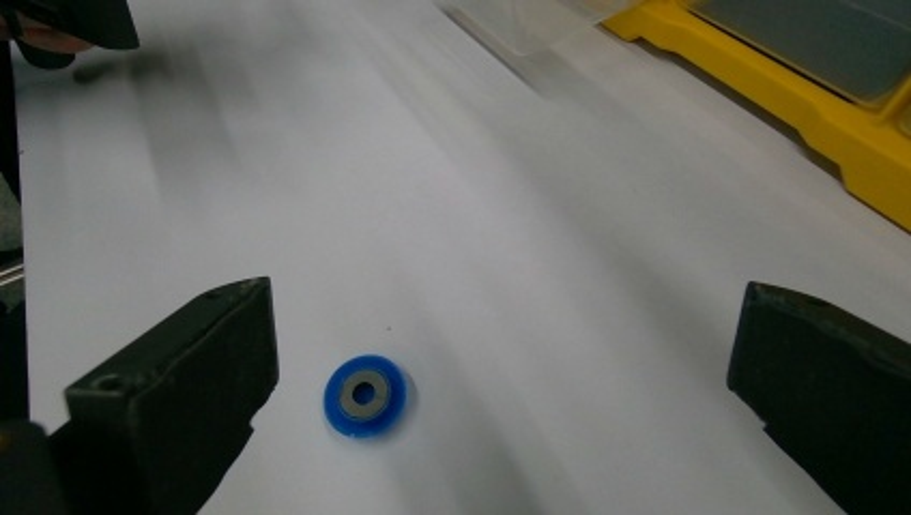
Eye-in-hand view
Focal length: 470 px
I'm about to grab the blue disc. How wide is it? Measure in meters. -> 0.029 metres
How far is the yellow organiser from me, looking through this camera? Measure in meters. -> 0.205 metres
